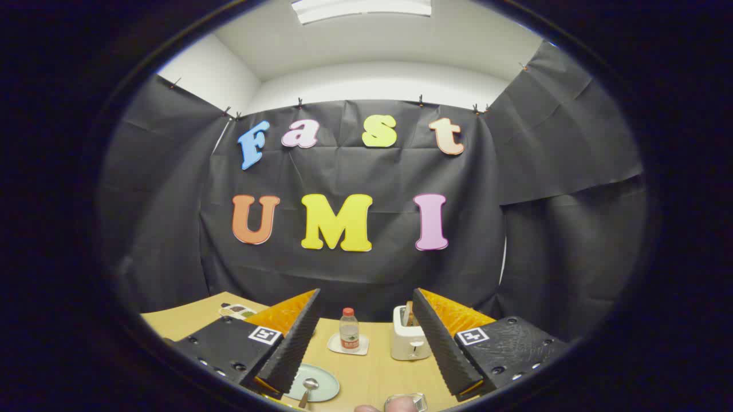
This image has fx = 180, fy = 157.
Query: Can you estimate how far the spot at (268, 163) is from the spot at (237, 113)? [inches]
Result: Approx. 30.9 inches
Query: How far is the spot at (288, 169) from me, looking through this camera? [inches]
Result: Approx. 35.6 inches
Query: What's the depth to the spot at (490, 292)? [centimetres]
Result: Approx. 70.6 centimetres
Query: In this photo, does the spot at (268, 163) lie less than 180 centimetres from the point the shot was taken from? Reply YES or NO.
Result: YES
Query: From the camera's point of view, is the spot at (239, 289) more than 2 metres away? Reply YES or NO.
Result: NO
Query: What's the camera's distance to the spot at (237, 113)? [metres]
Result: Approx. 0.973 metres
